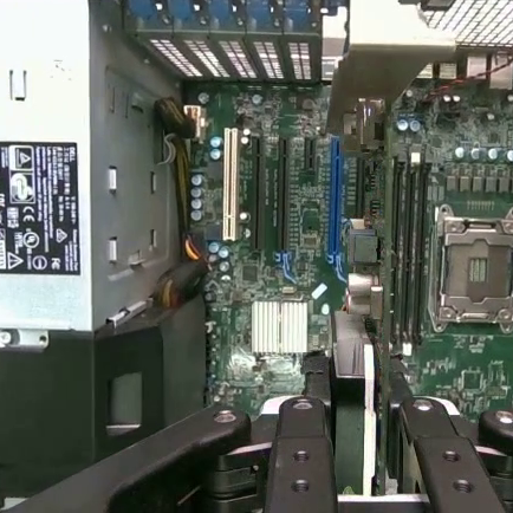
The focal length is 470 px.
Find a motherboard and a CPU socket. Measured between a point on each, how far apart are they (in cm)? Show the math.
Motherboard: pixel (462, 216), depth ≈ 37.1 cm
CPU socket: pixel (475, 252), depth ≈ 37.0 cm
Difference across the image ≈ 3.0 cm
Depth difference = 37.1 − 37.0 = 0.1 cm
Straight-line distance = √(difference across the image² + depth difference²) = √(3.0² + 0.1²) = 3.0 cm
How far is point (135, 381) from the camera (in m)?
0.251
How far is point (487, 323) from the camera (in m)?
0.377
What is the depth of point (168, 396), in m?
0.275
